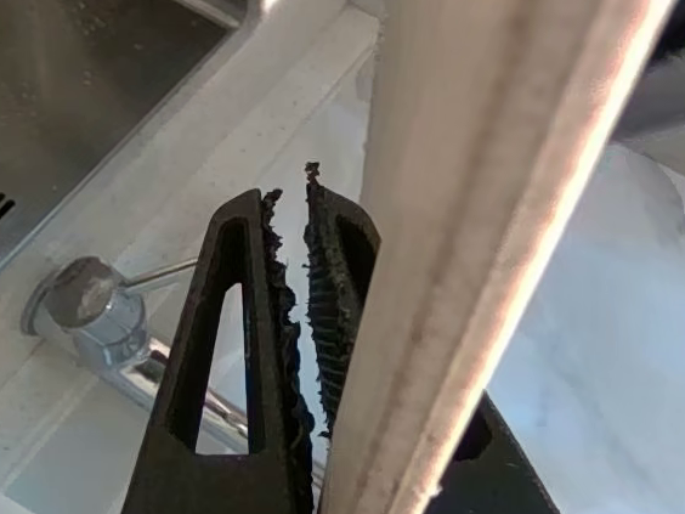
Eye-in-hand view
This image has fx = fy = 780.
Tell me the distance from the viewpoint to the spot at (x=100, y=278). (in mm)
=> 431
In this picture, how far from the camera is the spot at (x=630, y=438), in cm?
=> 61.6
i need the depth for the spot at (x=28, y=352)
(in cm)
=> 51.6
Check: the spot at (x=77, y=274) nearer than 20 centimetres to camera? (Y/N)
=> N
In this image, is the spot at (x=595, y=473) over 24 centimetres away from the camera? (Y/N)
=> Y
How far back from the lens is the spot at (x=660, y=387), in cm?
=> 64.2
